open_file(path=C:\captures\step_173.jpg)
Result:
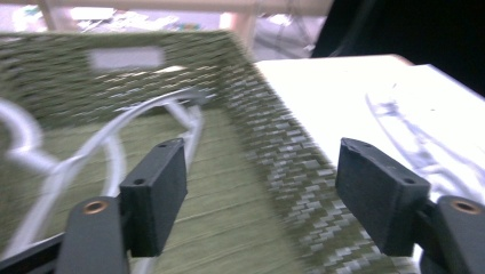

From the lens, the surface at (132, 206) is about 2.7 inches away.
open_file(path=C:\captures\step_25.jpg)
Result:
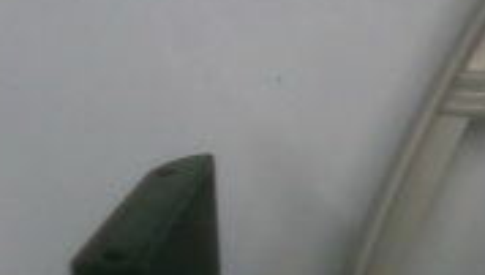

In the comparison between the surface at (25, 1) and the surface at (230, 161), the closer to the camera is the surface at (230, 161).
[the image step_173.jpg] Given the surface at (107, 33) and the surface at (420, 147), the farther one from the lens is the surface at (420, 147).
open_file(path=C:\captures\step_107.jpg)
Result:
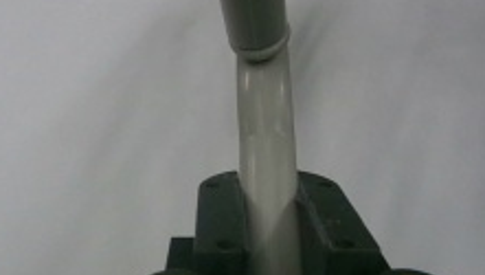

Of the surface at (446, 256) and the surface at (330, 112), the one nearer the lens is the surface at (446, 256).
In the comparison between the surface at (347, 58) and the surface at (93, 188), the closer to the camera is the surface at (93, 188).
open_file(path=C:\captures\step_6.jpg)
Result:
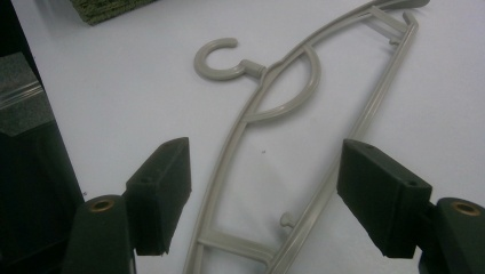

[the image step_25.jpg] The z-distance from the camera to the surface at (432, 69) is 4.7 inches.
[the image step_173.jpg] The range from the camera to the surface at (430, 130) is 17.9 inches.
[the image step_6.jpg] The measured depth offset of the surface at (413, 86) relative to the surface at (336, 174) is 1.7 inches.
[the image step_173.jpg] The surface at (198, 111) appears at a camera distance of 14.6 inches.
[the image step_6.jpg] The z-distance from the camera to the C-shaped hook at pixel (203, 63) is 10.4 inches.
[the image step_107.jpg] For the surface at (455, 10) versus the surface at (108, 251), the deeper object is the surface at (455, 10).
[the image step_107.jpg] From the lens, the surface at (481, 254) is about 9.6 inches away.
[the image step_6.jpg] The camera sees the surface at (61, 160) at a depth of 10.1 inches.
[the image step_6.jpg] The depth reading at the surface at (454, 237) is 2.2 inches.
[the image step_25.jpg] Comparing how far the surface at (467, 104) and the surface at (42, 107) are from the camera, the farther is the surface at (42, 107).
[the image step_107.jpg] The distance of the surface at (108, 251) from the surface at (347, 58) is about 8.0 inches.
